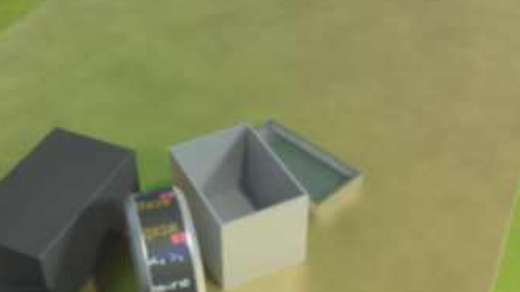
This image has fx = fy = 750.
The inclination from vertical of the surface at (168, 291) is 19°.
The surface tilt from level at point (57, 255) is 89°.
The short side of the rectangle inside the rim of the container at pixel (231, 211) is 58 mm.
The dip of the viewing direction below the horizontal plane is 40°.
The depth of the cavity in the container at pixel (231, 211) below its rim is 59 mm.
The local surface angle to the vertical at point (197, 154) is 0°.
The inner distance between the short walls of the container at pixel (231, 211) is 82 mm.
